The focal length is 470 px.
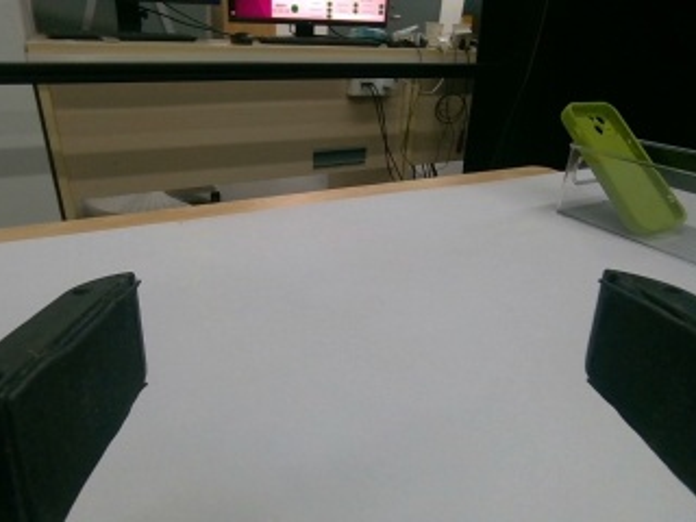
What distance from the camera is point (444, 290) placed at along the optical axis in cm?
35.1

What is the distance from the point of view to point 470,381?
25.8 cm

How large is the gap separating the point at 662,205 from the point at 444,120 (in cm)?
148.8

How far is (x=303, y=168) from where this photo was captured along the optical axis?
5.401 feet

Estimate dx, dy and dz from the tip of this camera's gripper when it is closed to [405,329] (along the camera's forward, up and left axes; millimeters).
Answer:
(187, -36, -34)

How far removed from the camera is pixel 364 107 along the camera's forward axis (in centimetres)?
165.5

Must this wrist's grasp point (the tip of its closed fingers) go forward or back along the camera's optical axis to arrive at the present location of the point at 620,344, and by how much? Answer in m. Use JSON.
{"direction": "back", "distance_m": 0.021}

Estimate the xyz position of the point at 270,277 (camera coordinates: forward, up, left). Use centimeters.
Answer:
(35.4, -1.2, 5.9)

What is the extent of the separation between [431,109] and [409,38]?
32.4 centimetres

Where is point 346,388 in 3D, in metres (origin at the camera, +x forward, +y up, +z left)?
(0.246, -0.066, 0.001)

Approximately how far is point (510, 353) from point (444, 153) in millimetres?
1696

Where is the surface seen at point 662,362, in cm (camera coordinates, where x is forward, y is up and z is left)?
(8.3, -1.7, -5.3)

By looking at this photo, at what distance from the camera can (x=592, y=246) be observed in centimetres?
44.1

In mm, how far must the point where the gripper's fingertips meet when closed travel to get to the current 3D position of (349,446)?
124

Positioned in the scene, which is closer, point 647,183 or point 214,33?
point 647,183

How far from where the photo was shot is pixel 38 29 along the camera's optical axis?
1.703 metres

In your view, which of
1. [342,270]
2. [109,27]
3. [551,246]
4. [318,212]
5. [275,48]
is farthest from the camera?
[109,27]

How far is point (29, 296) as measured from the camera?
30.6cm

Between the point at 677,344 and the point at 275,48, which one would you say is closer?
the point at 677,344

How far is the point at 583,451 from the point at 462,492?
0.065 m

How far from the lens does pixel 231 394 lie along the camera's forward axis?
0.772ft

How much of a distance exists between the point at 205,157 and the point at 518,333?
1347 mm

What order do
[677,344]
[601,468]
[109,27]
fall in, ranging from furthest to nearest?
[109,27] → [601,468] → [677,344]

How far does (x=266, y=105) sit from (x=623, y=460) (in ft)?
4.750

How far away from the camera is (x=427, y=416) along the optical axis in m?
0.232

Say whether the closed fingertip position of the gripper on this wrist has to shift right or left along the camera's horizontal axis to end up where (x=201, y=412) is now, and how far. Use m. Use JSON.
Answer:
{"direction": "left", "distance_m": 0.072}

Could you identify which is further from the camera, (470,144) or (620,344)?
(470,144)
